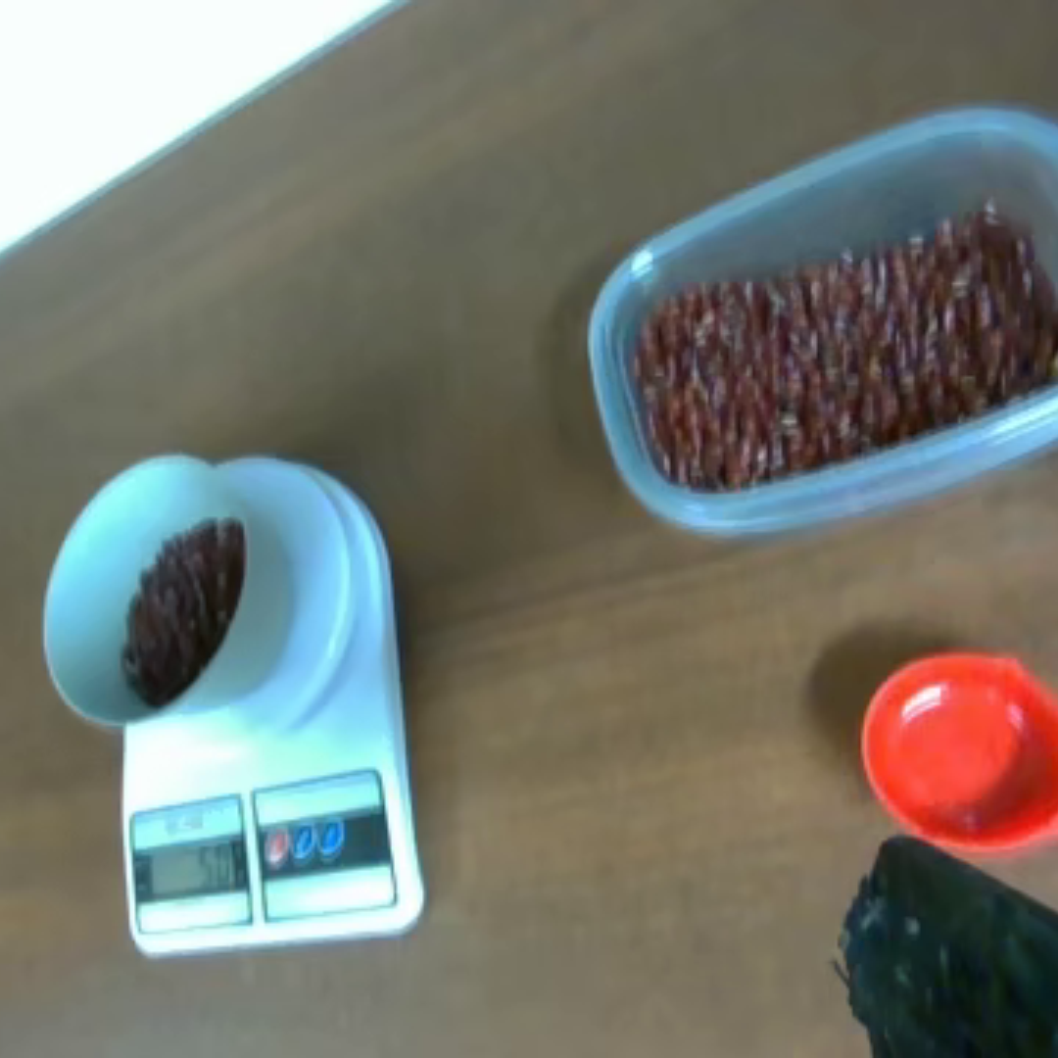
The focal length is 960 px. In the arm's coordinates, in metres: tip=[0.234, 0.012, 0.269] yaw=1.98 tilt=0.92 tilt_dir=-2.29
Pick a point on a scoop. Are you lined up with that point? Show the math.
Scoop: at (983, 777)
Going straight down, the gripper lands at: (823, 898)
Error right in the image ≈ 0.054 m
Error up in the image ≈ 0.037 m
Image right, in the arm's axes = (cos(yaw), sin(yaw)) = (cos(1.98), sin(1.98)) = (-0.398, 0.917)
Image up, in the arm's axes = (-sin(yaw), cos(yaw)) = (-0.917, -0.398)
Move = error right × image right + error up × image up = 0.054 × (-0.398, 0.917) + 0.037 × (-0.917, -0.398) = (-0.055, 0.035) m
New position = tip + move = (0.234, 0.012) + (-0.055, 0.035) = (0.179, 0.047) m
Length of the move = √((-0.055)² + 0.035²) = 0.065 m
Lined up (within 0.02 m)? 0.065 ≥ 0.02, so no
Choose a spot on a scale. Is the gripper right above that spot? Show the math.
Scale: at (271, 841)
Going straight down, the gripper lands at: (823, 898)
Error right in the image ≈ -0.221 m
Error up in the image ≈ 0.022 m
Image right, in the arm's axes = (cos(yaw), sin(yaw)) = (cos(1.98), sin(1.98)) = (-0.398, 0.917)
Image up, in the arm's axes = (-sin(yaw), cos(yaw)) = (-0.917, -0.398)
Move = error right × image right + error up × image up = -0.221 × (-0.398, 0.917) + 0.022 × (-0.917, -0.398) = (0.068, -0.211) m
New position = tip + move = (0.234, 0.012) + (0.068, -0.211) = (0.302, -0.199) m
Length of the move = √(0.068² + (-0.211)²) = 0.222 m
Lined up (within 0.02 m)? 0.222 ≥ 0.02, so no
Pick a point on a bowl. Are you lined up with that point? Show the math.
Bowl: at (871, 195)
Going straight down, the gripper lands at: (823, 898)
Error right in the image ≈ 0.056 m
Error up in the image ≈ 0.227 m
Image right, in the arm's axes = (cos(yaw), sin(yaw)) = (cos(1.98), sin(1.98)) = (-0.398, 0.917)
Image up, in the arm's axes = (-sin(yaw), cos(yaw)) = (-0.917, -0.398)
Move = error right × image right + error up × image up = 0.056 × (-0.398, 0.917) + 0.227 × (-0.917, -0.398) = (-0.230, -0.039) m
New position = tip + move = (0.234, 0.012) + (-0.230, -0.039) = (0.004, -0.027) m
Length of the move = √((-0.230)² + (-0.039)²) = 0.233 m
Lined up (within 0.02 m)? 0.233 ≥ 0.02, so no
